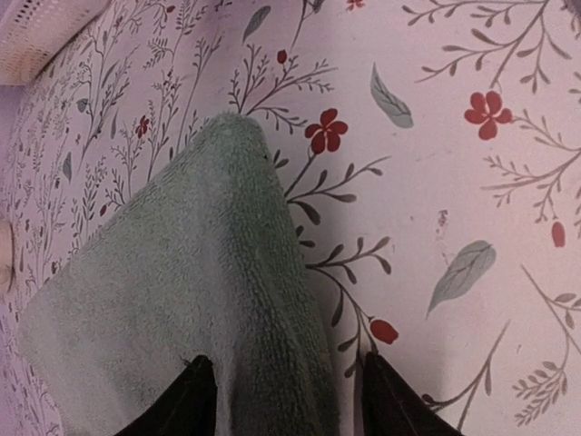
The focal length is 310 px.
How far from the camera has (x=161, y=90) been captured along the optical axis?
0.172 metres

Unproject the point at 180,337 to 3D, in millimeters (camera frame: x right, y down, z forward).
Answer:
(-47, 54, 121)

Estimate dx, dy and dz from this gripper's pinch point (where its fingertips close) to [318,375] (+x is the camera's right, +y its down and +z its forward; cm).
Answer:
(1.0, 0.3, 0.1)

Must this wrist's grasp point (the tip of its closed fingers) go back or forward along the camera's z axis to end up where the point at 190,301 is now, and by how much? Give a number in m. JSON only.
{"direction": "forward", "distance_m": 0.026}

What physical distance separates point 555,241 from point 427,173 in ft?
0.171

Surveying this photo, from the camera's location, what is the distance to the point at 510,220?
0.277 ft

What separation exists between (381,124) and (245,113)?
6.3 cm

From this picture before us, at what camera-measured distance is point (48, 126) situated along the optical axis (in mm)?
271

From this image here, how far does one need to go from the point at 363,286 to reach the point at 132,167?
0.494 ft

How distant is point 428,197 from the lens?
9.8 cm

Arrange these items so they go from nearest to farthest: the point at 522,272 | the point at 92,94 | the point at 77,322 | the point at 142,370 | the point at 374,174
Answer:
the point at 522,272
the point at 374,174
the point at 142,370
the point at 77,322
the point at 92,94

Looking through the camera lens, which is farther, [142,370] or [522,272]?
[142,370]

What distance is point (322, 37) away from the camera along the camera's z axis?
0.412 feet

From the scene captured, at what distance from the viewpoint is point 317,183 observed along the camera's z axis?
118 millimetres

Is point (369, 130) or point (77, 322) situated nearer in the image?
point (369, 130)

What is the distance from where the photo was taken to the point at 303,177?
0.121 metres

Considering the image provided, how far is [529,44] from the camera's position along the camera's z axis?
0.276ft

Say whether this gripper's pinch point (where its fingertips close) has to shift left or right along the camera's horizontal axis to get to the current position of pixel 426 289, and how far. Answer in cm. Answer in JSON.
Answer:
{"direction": "right", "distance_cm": 4.6}

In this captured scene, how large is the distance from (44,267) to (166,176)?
0.679 ft

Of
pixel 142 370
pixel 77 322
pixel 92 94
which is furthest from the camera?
pixel 92 94

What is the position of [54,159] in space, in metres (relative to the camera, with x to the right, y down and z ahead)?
(-0.233, -0.054, 0.245)

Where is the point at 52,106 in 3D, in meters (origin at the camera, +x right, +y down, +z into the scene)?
(-0.279, -0.127, 0.278)

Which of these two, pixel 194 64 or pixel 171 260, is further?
pixel 194 64

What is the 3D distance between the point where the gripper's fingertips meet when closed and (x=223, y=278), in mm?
40

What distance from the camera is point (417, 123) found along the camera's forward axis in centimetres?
10.3

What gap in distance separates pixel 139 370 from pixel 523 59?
222 millimetres

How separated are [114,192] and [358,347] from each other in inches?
6.66
